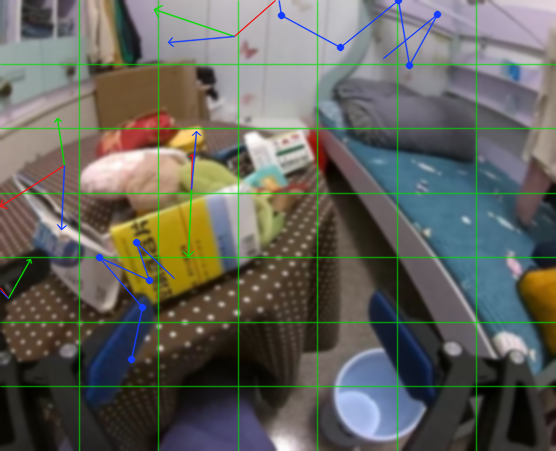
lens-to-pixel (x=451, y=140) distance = 4.1 feet
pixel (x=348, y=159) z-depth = 4.3 feet
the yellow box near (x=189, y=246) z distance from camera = 0.5 feet
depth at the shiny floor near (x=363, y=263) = 4.0 feet
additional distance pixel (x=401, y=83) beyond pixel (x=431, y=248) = 3.3 feet
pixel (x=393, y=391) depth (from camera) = 2.0 feet
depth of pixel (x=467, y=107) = 5.1 feet
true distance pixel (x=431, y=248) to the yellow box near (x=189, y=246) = 2.4 feet
